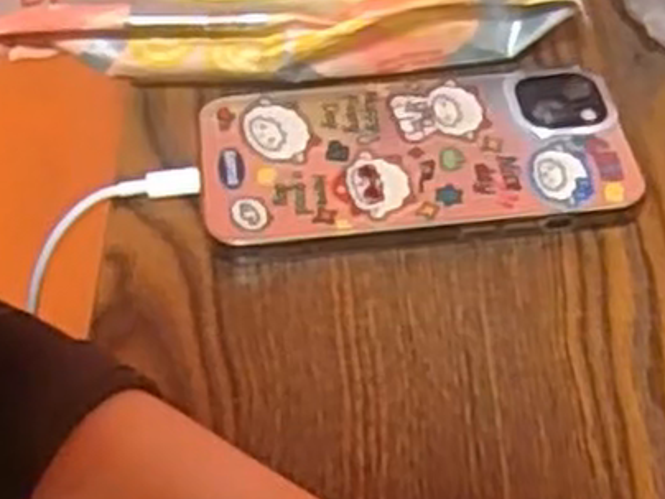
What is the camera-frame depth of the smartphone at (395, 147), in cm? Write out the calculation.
Edge pixels: (201, 178), (628, 138)
Physical size across the line of sight ≈ 15.2 cm
Apparent size = √((628 − 201)² + (178 − 138)²) = 429 px
Focal length ≈ 1170 px
Depth = focal length × physical size ÷ apparent size = 1170 × 15.2 ÷ 429 = 41.5 cm
